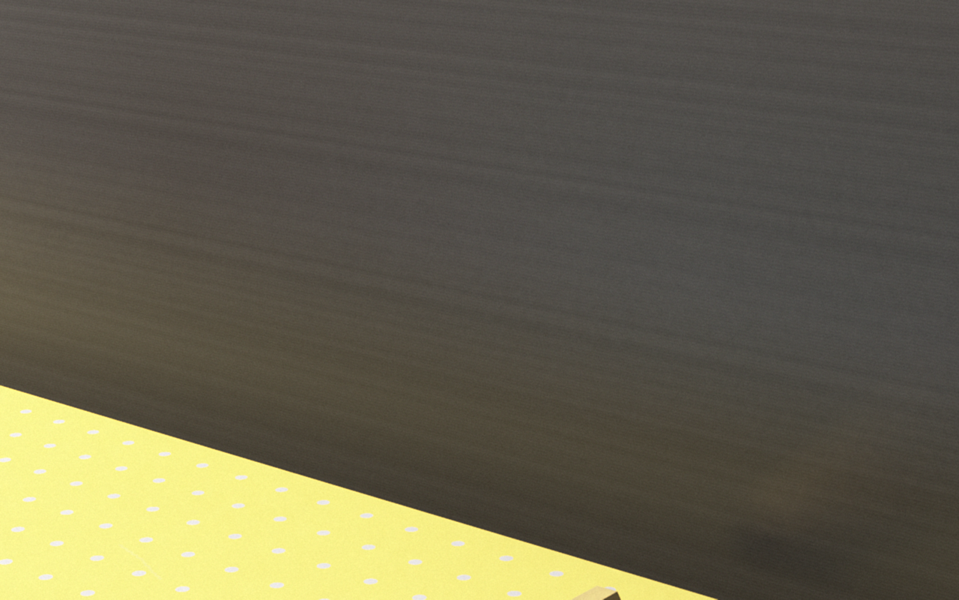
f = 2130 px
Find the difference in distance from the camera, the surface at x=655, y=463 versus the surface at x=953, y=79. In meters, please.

0.060 metres

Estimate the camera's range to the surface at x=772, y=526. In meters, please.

0.403 metres

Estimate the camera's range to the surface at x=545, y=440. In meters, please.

0.437 metres

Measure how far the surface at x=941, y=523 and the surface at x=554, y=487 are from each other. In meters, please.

0.090 metres

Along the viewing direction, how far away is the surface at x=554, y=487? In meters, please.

0.438 metres

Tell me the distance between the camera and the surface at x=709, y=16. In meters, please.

0.389 metres

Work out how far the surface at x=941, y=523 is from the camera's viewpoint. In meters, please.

0.378 metres

